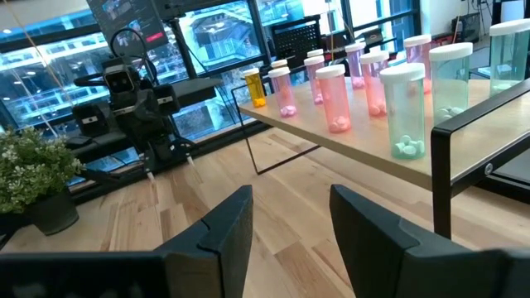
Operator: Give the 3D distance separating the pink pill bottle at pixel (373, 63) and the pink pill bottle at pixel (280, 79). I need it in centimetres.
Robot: 11.6
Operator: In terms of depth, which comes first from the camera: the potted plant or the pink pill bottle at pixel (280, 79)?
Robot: pink pill bottle
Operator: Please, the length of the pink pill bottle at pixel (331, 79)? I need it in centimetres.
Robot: 6.3
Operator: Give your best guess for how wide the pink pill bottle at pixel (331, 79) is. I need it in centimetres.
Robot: 2.2
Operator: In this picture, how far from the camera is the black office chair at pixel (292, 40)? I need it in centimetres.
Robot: 212.1
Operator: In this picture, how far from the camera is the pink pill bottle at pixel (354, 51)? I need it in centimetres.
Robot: 37.4
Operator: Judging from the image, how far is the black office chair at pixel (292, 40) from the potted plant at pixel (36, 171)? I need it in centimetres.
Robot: 197.7
